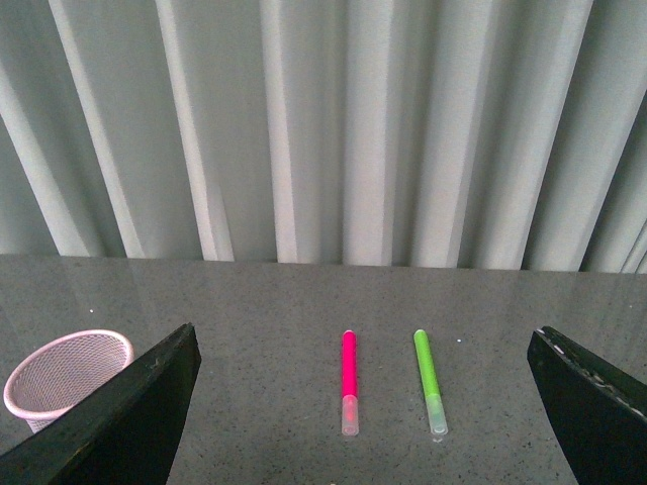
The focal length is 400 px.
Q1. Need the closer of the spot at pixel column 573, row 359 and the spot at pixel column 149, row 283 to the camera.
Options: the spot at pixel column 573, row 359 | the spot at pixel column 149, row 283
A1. the spot at pixel column 573, row 359

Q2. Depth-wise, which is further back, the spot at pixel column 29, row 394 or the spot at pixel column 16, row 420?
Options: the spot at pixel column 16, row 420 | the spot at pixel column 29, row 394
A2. the spot at pixel column 16, row 420

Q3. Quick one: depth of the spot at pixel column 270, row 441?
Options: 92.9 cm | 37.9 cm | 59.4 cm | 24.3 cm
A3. 37.9 cm

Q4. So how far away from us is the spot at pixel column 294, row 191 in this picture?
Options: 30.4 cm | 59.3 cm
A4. 59.3 cm

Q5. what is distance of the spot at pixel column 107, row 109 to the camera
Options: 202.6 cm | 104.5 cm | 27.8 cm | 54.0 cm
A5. 54.0 cm

